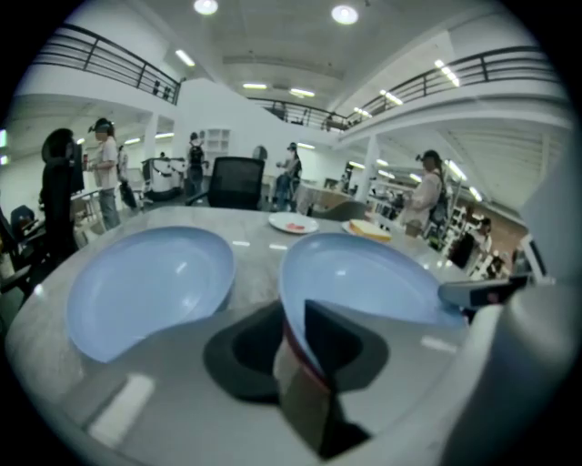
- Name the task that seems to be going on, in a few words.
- Handling plates on a table
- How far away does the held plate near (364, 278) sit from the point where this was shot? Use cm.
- 17 cm
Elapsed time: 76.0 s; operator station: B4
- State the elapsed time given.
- 76.0 s
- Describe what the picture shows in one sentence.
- A fisheye view from a gripper shows two large light blue plates and smaller white plates on a pale table, with several people standing in a big white room behind it.
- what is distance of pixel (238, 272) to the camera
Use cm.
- 21 cm
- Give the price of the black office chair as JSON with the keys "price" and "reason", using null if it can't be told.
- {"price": null, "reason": "The photo does not show what the chair cost."}
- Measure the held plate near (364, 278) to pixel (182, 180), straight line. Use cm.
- 428 cm
